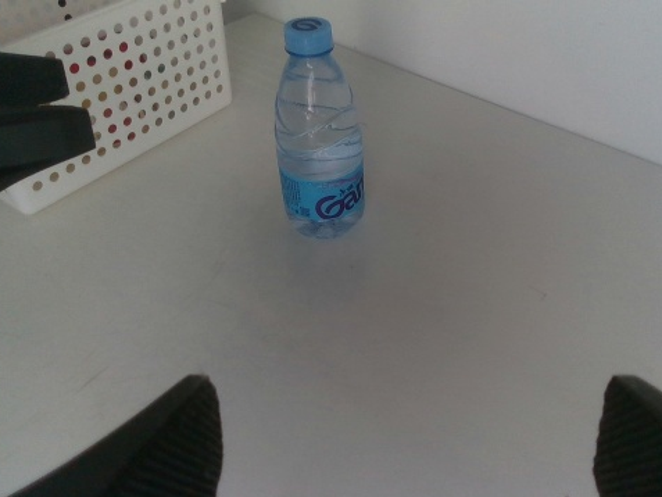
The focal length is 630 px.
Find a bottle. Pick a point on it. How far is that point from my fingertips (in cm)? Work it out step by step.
Where the fingertips would meet: at (414, 416), depth ≈ 11.9 cm
Bottle: at (319, 132), depth ≈ 44.1 cm
Ahead = object depth − fingertip depth = 44.1 − 11.9 = 32.2 cm
Right of the fingertips ≈ -4.8 cm
Down from the fingertips ≈ -11.3 cm
Total distance = √(ahead² + right² + down²) = √(32.2² + (-4.8)² + (-11.3)²) = 34.5 cm
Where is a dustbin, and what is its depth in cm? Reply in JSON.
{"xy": [143, 83], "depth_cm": 56.4}
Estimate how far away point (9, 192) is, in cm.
50.9
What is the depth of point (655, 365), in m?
0.42
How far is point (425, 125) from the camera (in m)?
0.64
